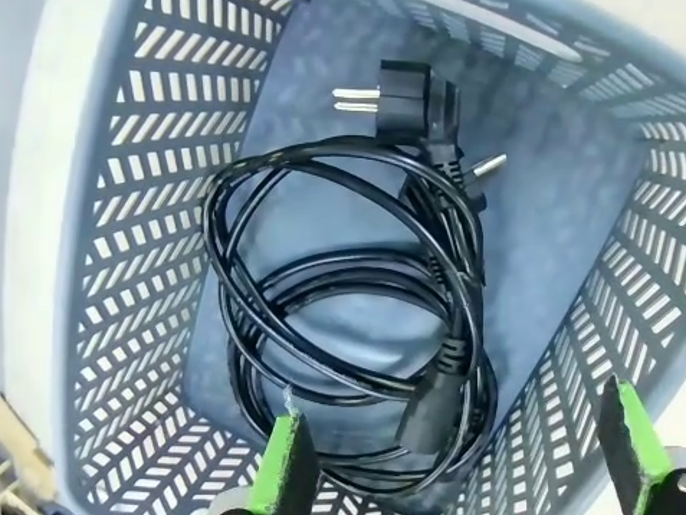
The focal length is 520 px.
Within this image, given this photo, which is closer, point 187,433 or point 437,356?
point 437,356

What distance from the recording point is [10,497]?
1.98 metres

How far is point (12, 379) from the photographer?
190.2 cm

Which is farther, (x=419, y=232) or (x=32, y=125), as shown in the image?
(x=32, y=125)

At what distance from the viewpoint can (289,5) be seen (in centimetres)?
25.2

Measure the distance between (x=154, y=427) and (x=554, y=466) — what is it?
0.25 m

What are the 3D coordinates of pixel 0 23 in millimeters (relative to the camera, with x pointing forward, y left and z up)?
(1443, 1224, 847)

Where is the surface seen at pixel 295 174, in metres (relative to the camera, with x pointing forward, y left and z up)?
(0.285, 0.026, 0.046)

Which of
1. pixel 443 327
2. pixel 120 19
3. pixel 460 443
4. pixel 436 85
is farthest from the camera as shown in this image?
pixel 443 327

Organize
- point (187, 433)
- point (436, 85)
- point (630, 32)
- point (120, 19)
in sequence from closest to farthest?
point (630, 32)
point (120, 19)
point (436, 85)
point (187, 433)

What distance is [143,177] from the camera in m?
0.22

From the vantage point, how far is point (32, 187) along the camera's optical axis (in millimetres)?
1564

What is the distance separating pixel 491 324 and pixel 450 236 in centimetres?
7.6

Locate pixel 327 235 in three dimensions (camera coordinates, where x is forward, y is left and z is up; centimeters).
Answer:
(28.9, 0.9, 1.2)

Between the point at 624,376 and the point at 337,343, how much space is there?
0.18 metres

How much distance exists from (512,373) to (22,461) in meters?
2.59

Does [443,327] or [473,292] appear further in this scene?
[443,327]

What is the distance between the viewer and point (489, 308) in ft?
0.89

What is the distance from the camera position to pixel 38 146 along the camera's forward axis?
4.956 feet

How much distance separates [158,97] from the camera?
203 millimetres

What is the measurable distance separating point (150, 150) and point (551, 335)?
0.22 m

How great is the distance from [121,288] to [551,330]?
0.22 metres

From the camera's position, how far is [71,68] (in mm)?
1386
